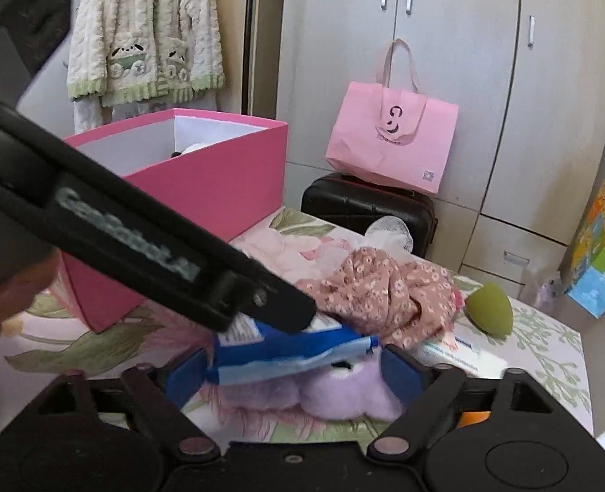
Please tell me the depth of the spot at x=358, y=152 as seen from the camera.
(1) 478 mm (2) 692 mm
(2)
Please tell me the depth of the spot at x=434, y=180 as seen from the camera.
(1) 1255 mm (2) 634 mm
(2)
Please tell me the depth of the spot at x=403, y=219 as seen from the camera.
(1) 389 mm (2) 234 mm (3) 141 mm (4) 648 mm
(4)
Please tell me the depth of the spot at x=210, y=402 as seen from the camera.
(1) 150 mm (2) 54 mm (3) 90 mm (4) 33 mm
(1)
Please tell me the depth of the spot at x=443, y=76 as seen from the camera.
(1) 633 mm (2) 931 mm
(1)
